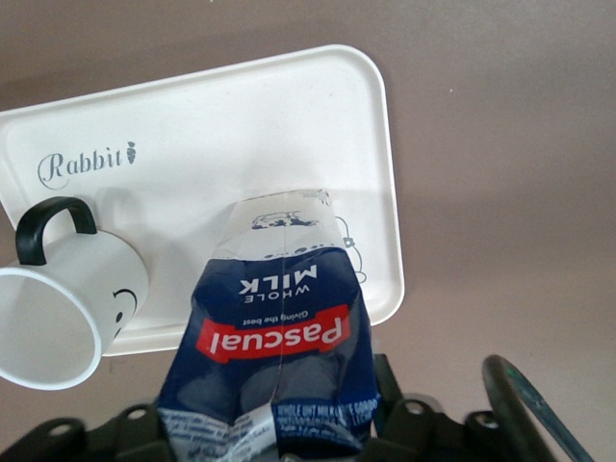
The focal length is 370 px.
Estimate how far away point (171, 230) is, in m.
0.305
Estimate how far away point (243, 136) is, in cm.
27.4
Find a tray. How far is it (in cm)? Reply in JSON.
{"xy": [161, 154], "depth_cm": 28.3}
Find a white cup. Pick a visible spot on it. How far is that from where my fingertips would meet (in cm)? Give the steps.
Where the fingertips would meet: pixel (285, 368), depth ≈ 16.4 cm
White cup: pixel (69, 295), depth ≈ 23.3 cm
Forward = object depth - fingertip depth = 23.3 - 16.4 = 6.9 cm
Right of the fingertips ≈ -14.1 cm
Down from the fingertips ≈ -2.0 cm
Distance = √(forward² + right² + down²) = √(6.9² + (-14.1)² + (-2.0)²) = 15.8 cm
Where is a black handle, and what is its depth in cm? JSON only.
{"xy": [29, 238], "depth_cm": 23.6}
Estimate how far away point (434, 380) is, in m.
0.353
